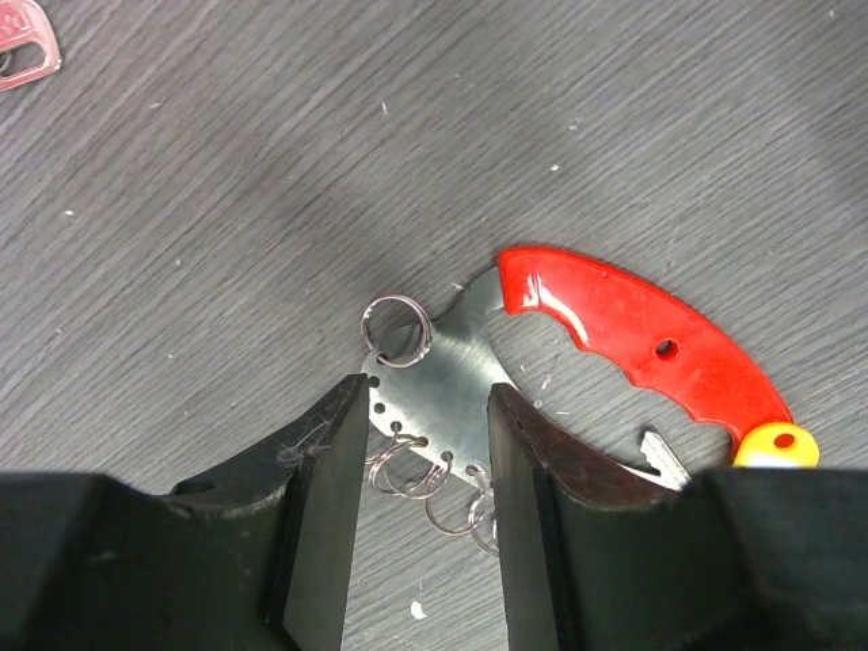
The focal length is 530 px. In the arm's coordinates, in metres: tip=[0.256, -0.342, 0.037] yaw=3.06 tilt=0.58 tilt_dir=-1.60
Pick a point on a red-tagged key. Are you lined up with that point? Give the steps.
Red-tagged key: at (25, 26)
Going straight down, the gripper lands at: (430, 358)
Gap right in the image ≈ -0.110 m
Gap up in the image ≈ 0.094 m
Image right, in the arm's axes = (cos(yaw), sin(yaw)) = (cos(3.06), sin(3.06)) = (-0.997, 0.082)
Image up, in the arm's axes = (-sin(yaw), cos(yaw)) = (-0.082, -0.997)
Move = gap right * image right + gap up * image up = -0.110 * (-0.997, 0.082) + 0.094 * (-0.082, -0.997) = (0.102, -0.103) m
Goal = tip + move = (0.256, -0.342) + (0.102, -0.103) = (0.358, -0.445) m
Distance to move = sqrt(0.102^2 + (-0.103)^2) = 0.145 m
Lined up (within 0.02 m)? 0.145 >= 0.02, so no
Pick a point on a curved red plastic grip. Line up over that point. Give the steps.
Curved red plastic grip: at (670, 351)
Going straight down, the gripper lands at: (430, 358)
Gap right in the image ≈ 0.076 m
Gap up in the image ≈ 0.004 m
Image right, in the arm's axes = (cos(yaw), sin(yaw)) = (cos(3.06), sin(3.06)) = (-0.997, 0.082)
Image up, in the arm's axes = (-sin(yaw), cos(yaw)) = (-0.082, -0.997)
Move = gap right * image right + gap up * image up = 0.076 * (-0.997, 0.082) + 0.004 * (-0.082, -0.997) = (-0.076, 0.002) m
Goal = tip + move = (0.256, -0.342) + (-0.076, 0.002) = (0.180, -0.340) m
Distance to move = sqrt((-0.076)^2 + 0.002^2) = 0.076 m
Lined up before the move (within 0.02 m)? 0.076 >= 0.02, so no
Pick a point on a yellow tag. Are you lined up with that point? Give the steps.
Yellow tag: at (776, 444)
Going straight down, the gripper lands at: (430, 358)
Gap right in the image ≈ 0.114 m
Gap up in the image ≈ -0.027 m
Image right, in the arm's axes = (cos(yaw), sin(yaw)) = (cos(3.06), sin(3.06)) = (-0.997, 0.082)
Image up, in the arm's axes = (-sin(yaw), cos(yaw)) = (-0.082, -0.997)
Move = gap right * image right + gap up * image up = 0.114 * (-0.997, 0.082) + (-0.027) * (-0.082, -0.997) = (-0.111, 0.036) m
Goal = tip + move = (0.256, -0.342) + (-0.111, 0.036) = (0.145, -0.306) m
Distance to move = sqrt((-0.111)^2 + 0.036^2) = 0.117 m
Lined up (within 0.02 m)? 0.117 >= 0.02, so no
